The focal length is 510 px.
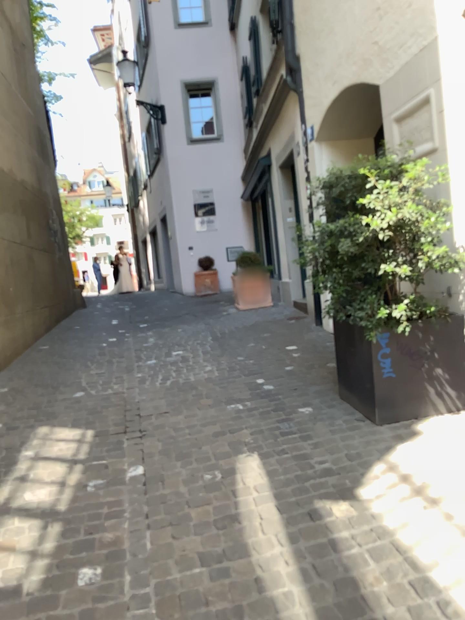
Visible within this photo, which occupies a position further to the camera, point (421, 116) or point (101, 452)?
point (421, 116)

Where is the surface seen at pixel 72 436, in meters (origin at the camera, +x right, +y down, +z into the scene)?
(-1.07, 0.85, 3.39)

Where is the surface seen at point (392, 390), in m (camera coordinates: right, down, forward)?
(0.96, 0.50, 3.09)

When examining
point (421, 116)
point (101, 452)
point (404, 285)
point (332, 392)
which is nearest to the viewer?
point (404, 285)

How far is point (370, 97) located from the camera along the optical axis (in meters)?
4.45

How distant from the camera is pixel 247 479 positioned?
8.59 feet

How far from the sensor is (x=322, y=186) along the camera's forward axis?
11.1 feet

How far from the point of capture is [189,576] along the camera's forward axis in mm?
1965

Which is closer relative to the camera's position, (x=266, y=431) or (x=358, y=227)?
(x=358, y=227)

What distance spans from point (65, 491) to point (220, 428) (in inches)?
41.9

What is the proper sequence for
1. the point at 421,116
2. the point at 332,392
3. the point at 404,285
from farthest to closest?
the point at 332,392 > the point at 421,116 > the point at 404,285

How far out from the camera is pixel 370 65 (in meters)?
4.04

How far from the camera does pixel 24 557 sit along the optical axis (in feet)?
7.02

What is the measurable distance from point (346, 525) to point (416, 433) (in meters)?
0.95

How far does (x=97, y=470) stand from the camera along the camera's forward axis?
9.46 ft

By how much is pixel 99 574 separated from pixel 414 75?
3.49 m

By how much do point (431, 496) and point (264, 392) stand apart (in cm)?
184

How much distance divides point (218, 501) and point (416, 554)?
942mm

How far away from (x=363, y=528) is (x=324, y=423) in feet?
3.66

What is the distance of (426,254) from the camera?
2764 millimetres

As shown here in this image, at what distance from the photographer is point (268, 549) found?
206 centimetres

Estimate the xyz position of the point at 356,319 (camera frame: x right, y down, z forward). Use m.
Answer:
(0.77, 0.07, 3.18)

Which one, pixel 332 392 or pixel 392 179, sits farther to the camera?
pixel 332 392
